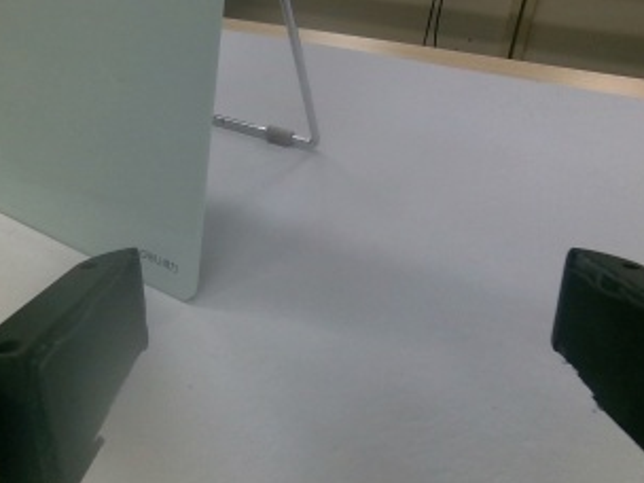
Prompt: What is the distance between the camera and pixel column 299, row 318 (cm)?
Response: 19.6

Prompt: Please report the distance between the lens and pixel column 592, row 202. Give it in cm.
Response: 26.3

Prompt: Pixel column 475, row 123 vs pixel column 32, row 164: how much deeper into the scene is the first (cm)?
Response: 10.9

Prompt: From the camera's viewpoint, is pixel column 248, row 145 closer in than pixel column 373, row 229? Write 1 for yes and 0 for no.
Response: 0

Prompt: At what distance from the camera does pixel column 511, row 287 appear (cm)?
Response: 21.1

Prompt: Measure pixel column 373, row 229 to pixel column 32, row 164, straight line. Give it in cm.
Response: 17.6

